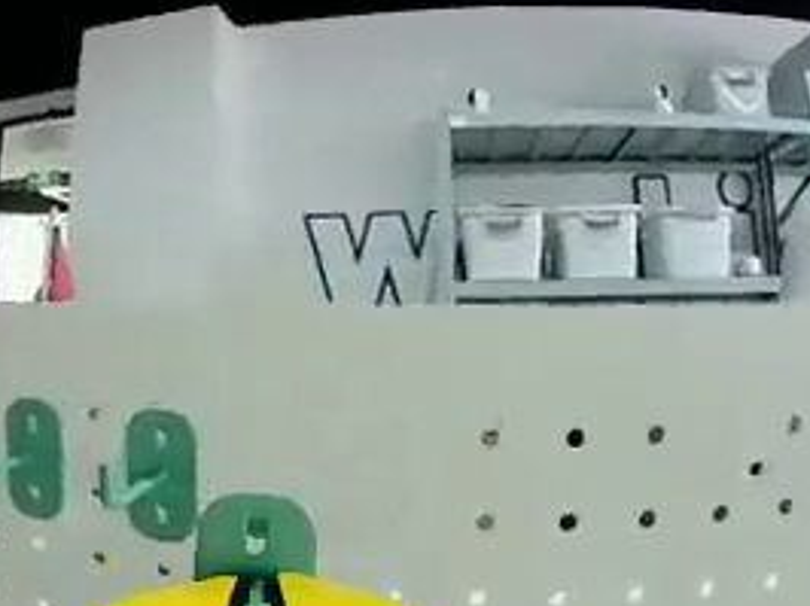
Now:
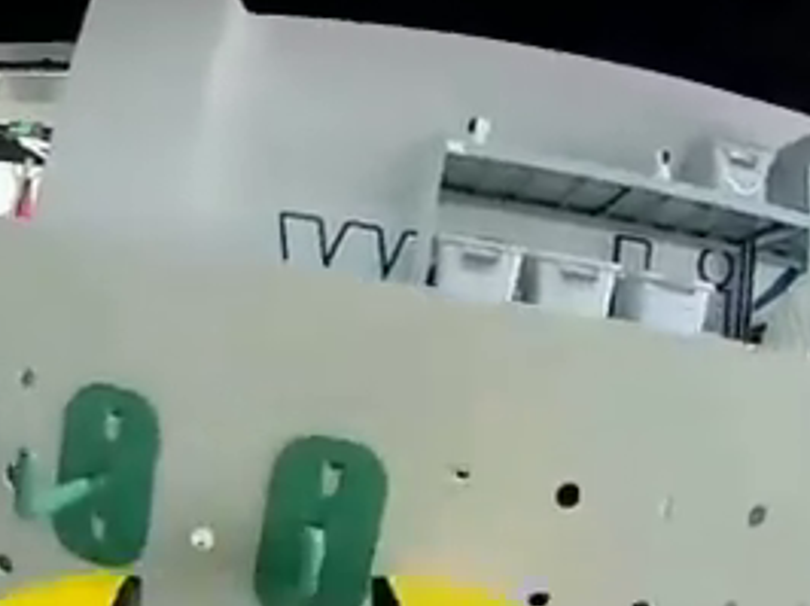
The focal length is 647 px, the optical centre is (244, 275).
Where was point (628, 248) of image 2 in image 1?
[647, 186]
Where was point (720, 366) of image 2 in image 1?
[598, 322]
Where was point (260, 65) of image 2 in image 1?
[258, 76]
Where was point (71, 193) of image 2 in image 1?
[99, 236]
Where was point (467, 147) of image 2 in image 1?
[470, 120]
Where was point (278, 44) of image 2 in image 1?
[271, 52]
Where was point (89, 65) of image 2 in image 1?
[93, 107]
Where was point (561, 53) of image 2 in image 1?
[546, 8]
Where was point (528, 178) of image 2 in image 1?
[534, 137]
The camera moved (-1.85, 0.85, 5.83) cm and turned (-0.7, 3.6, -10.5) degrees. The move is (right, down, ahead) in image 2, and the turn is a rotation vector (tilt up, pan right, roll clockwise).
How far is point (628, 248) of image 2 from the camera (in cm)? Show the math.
Same point in image 1: (647, 186)
Lens distortion: too large to triangulate
Estimated depth ≈ 229.7 cm
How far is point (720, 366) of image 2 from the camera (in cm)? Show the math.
Same point in image 1: (598, 322)
Lens distortion: too large to triangulate
Estimated depth ≈ 11.5 cm
